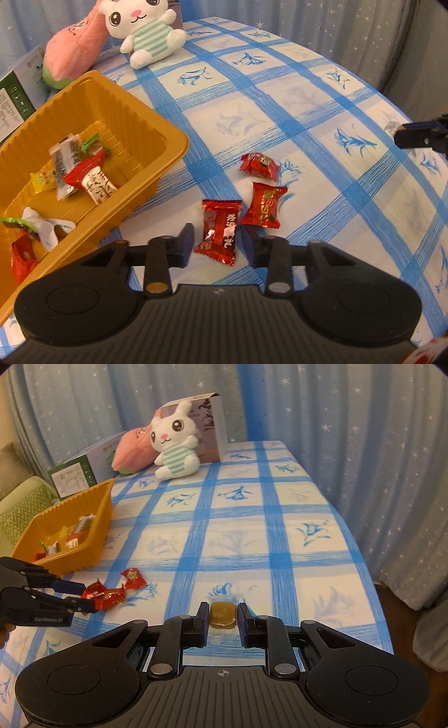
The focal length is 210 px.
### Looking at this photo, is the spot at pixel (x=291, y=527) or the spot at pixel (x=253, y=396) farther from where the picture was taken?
the spot at pixel (x=253, y=396)

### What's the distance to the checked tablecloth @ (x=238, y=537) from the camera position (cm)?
30.7 cm

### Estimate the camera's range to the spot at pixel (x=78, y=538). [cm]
31.4 cm

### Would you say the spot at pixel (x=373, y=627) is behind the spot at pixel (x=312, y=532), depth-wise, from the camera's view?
no

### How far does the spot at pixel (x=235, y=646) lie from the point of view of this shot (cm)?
19.1 cm

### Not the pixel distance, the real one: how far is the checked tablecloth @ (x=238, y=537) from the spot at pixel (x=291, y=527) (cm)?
8.1 cm

